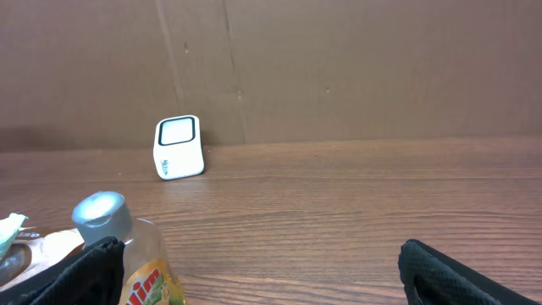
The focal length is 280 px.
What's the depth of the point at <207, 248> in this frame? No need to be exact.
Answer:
About 36 cm.
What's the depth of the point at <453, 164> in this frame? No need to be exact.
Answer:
About 48 cm.
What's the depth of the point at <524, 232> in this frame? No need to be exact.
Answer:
About 32 cm.
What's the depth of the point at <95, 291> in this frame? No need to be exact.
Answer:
About 8 cm.
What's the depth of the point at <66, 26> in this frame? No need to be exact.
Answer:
About 61 cm.
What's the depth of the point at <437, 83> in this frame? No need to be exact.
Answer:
About 53 cm.
